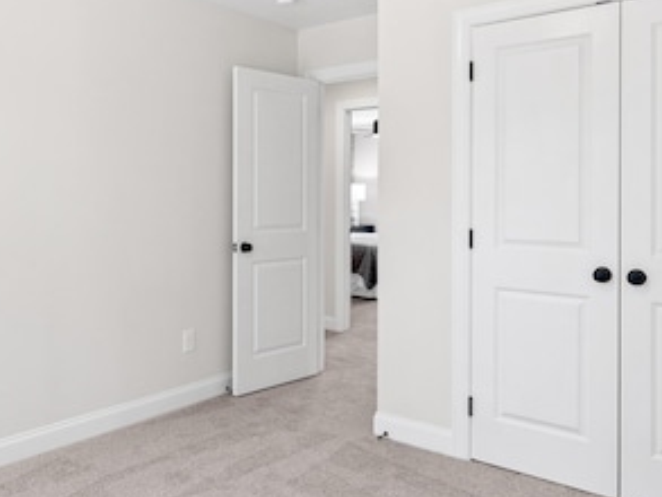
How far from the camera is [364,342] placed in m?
5.59

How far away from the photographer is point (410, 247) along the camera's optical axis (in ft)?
11.0

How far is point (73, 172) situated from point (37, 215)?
0.29 m

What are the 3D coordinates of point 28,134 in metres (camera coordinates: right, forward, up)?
(-1.45, 2.89, 0.55)

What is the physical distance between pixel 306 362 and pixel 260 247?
919mm

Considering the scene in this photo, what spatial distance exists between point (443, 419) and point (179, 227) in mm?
1759

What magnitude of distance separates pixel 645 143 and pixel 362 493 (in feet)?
6.00

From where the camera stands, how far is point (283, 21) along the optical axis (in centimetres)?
429

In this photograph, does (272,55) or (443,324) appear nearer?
(443,324)

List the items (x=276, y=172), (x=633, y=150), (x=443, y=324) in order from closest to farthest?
(x=633, y=150) → (x=443, y=324) → (x=276, y=172)

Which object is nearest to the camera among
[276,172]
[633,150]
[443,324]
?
[633,150]

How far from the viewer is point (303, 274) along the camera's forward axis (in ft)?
14.6

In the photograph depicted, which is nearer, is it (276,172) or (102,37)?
(102,37)

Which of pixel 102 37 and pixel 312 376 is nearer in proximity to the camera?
pixel 102 37

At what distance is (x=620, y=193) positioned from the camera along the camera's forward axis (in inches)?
109

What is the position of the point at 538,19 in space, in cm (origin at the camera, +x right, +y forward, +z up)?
(91, 289, 103)

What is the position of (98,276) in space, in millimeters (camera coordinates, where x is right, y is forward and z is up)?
(-1233, 3298, -144)

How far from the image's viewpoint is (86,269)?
324 cm

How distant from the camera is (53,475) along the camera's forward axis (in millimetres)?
2838

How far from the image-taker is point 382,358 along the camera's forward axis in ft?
11.4

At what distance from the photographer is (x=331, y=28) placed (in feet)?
14.4

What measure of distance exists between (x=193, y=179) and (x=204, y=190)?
0.11m

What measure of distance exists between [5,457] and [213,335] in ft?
4.59
